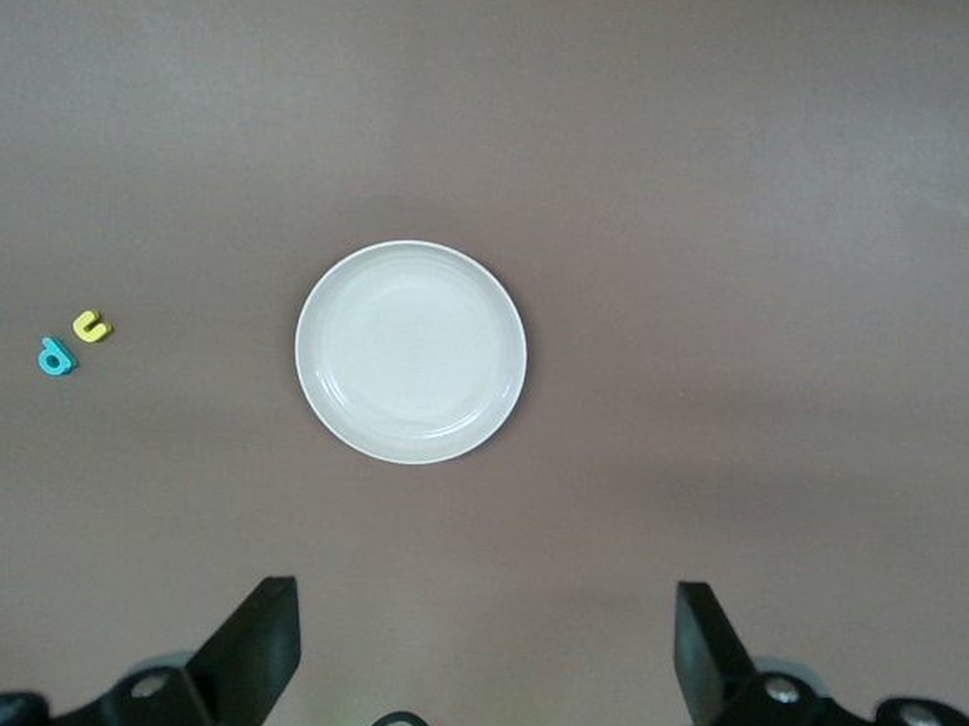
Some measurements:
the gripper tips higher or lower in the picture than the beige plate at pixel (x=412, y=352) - lower
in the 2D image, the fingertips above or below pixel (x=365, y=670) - above
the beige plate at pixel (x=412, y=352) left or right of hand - left
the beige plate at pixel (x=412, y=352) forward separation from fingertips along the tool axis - 0.42m
